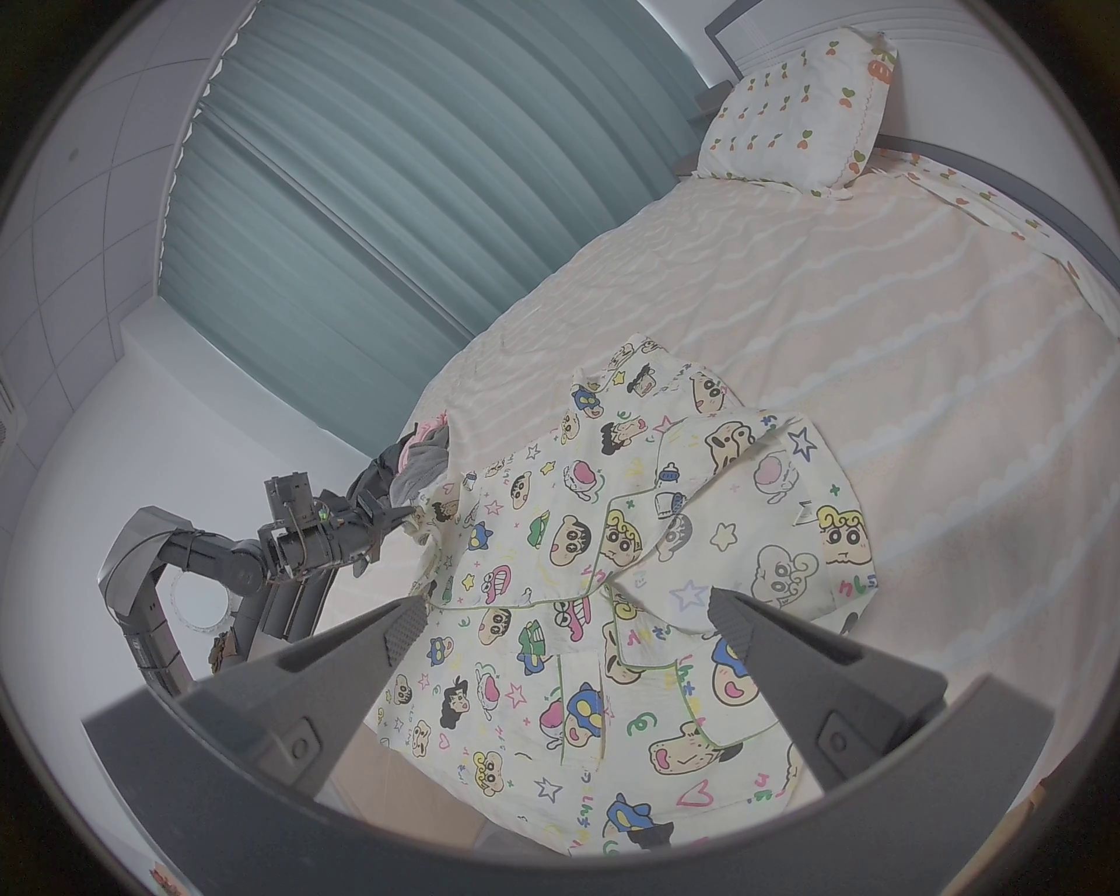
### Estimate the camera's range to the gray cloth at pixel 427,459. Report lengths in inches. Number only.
25

